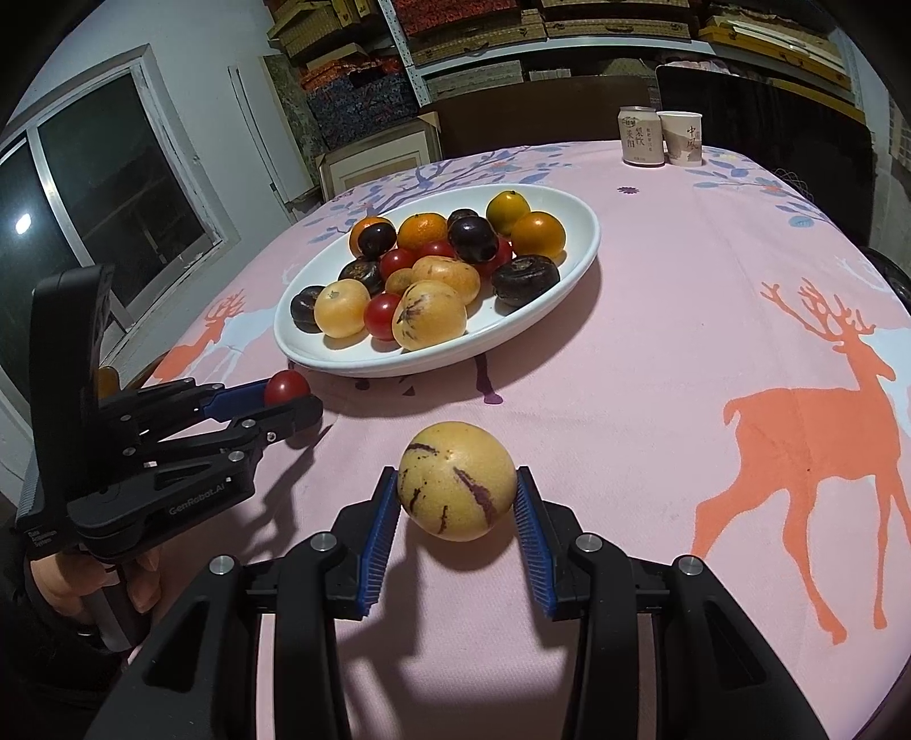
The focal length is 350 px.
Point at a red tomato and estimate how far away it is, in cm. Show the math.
Pixel: (377, 314)
Opposite edges: (376, 338), (384, 292)
Size in the image = sqrt((384 - 376)^2 + (338 - 292)^2) = 47 px
Physical size: about 2.9 cm
Depth = focal length * physical size / size in the image = 350 * 2.9 / 47 = 21.6 cm
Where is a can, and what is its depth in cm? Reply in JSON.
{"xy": [640, 124], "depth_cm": 33.0}
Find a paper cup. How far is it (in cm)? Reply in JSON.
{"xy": [681, 127], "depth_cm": 31.0}
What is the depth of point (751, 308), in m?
0.163
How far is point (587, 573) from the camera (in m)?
0.068
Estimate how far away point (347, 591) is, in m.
0.063
